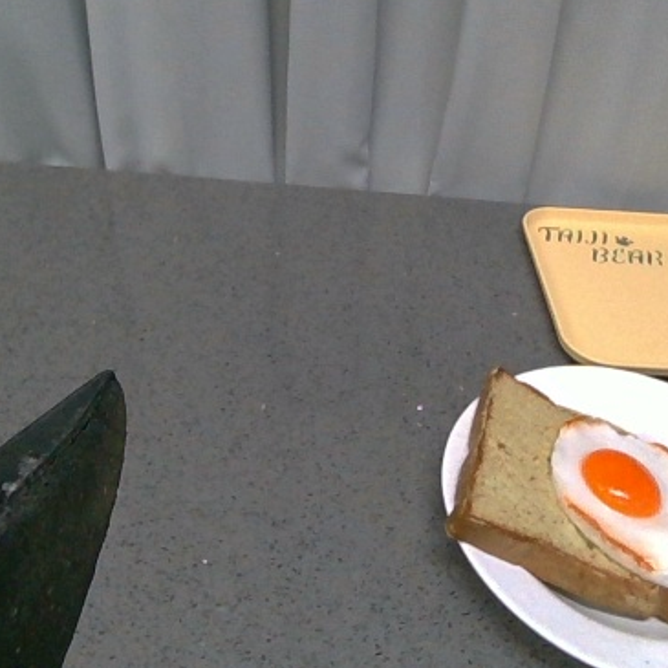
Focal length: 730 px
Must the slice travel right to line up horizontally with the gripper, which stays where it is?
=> no
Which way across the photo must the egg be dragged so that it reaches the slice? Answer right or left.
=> left
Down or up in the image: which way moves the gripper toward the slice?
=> down
